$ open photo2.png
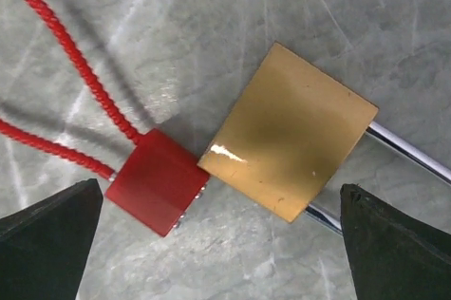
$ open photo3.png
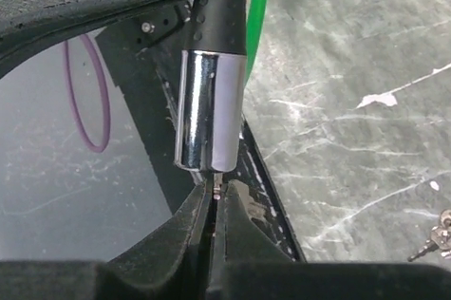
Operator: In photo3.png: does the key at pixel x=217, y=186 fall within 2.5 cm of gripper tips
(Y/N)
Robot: Y.
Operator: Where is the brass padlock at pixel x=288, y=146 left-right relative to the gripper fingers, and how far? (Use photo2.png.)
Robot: Right: 2.6 cm.
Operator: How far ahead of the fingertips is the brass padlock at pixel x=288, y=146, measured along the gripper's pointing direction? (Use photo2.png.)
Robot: Approx. 1.4 cm.
